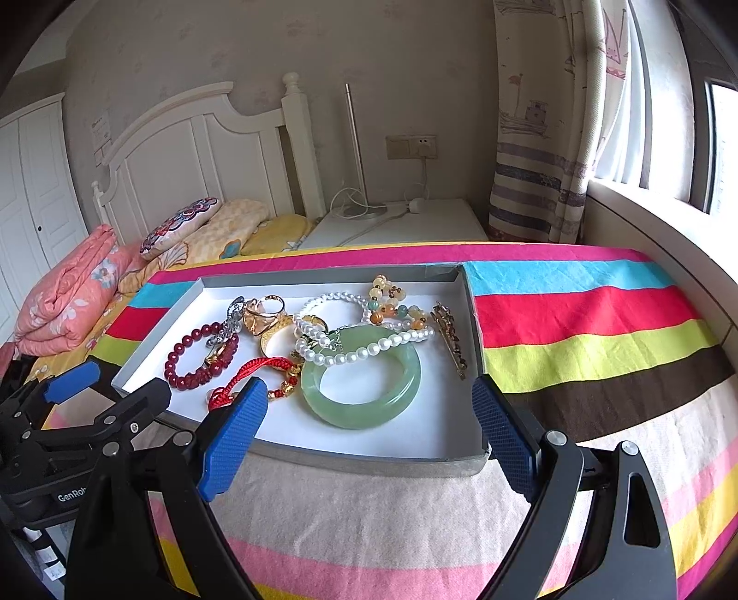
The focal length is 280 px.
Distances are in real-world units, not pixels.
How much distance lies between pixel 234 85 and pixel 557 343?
1260mm

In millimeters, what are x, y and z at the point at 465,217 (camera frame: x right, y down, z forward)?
(285, -262, 793)

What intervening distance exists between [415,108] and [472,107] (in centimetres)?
19.8

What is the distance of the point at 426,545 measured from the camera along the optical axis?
3.83 inches

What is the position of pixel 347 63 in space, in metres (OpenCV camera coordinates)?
(-0.080, -0.827, 0.713)

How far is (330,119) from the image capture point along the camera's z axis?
845 millimetres

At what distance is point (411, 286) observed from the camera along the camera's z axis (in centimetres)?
25.1

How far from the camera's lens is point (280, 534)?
107 mm

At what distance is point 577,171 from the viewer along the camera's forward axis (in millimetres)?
362

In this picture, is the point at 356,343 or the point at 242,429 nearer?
the point at 242,429

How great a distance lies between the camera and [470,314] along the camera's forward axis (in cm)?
19.0

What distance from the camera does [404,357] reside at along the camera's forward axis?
0.577ft

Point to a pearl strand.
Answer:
(369, 346)

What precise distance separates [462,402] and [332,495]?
9.4 cm

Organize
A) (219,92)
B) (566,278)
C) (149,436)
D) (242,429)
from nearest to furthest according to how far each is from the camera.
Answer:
1. (242,429)
2. (149,436)
3. (566,278)
4. (219,92)

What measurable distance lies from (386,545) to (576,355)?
177 mm

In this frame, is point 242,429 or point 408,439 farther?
point 408,439

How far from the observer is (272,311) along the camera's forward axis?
0.768ft
